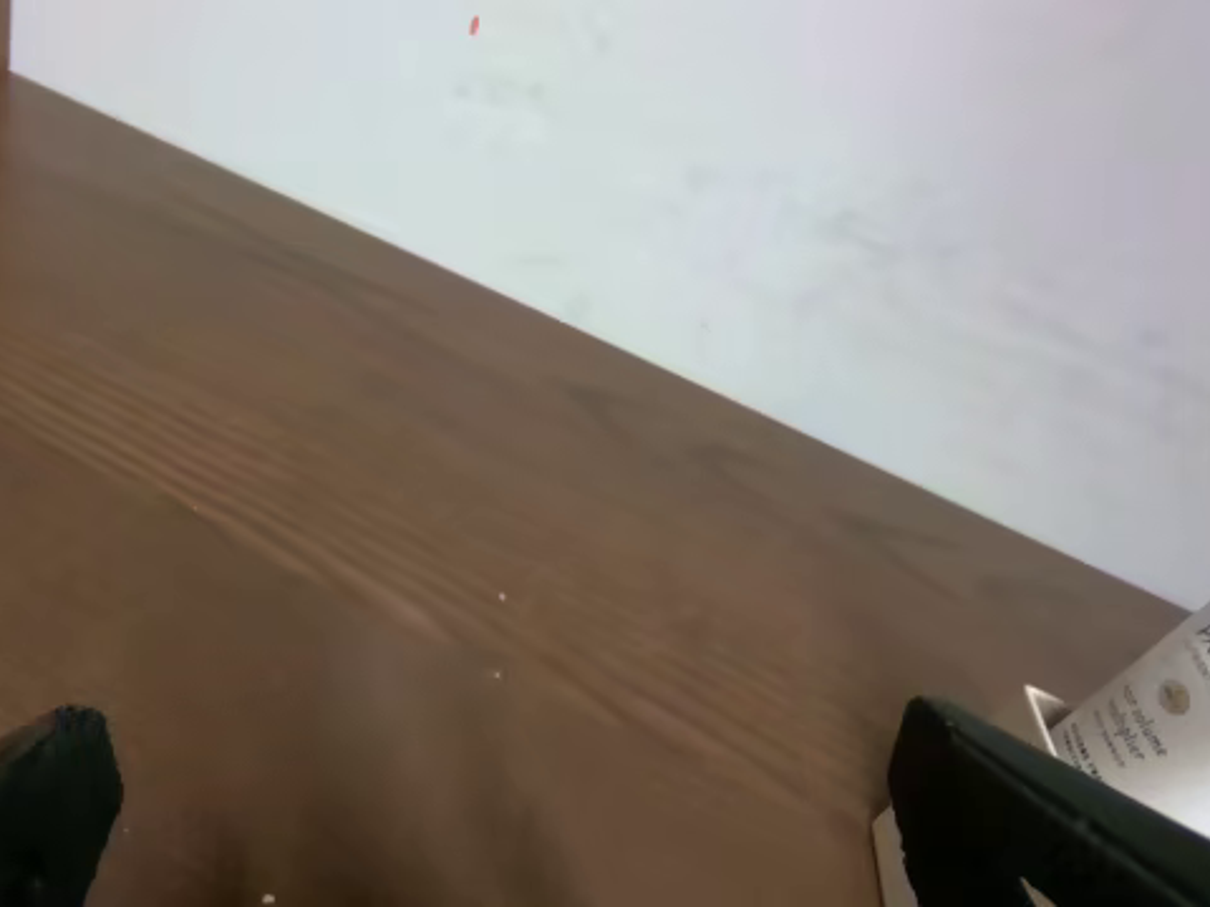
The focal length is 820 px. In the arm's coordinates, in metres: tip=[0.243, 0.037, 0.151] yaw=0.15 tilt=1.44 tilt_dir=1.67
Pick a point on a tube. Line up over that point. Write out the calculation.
Tube: pixel (1198, 719)
Where the gripper would land: below the image
Gap right in the image ≈ 0.221 m
Gap up in the image ≈ 0.084 m
Image right, in the arm's axes = (cos(yaw), sin(yaw)) = (cos(0.15), sin(0.15)) = (0.989, 0.149)
Image up, in the arm's axes = (-sin(yaw), cos(yaw)) = (-0.149, 0.989)
Move = gap right × image right + gap up × image up = 0.221 × (0.989, 0.149) + 0.084 × (-0.149, 0.989) = (0.206, 0.116) m
Target = tip + move = (0.243, 0.037) + (0.206, 0.116) = (0.449, 0.153) m
Length of the move = √(0.206² + 0.116²) = 0.236 m
Lined up to begin with (within 0.02 m)? 0.236 ≥ 0.02, so no
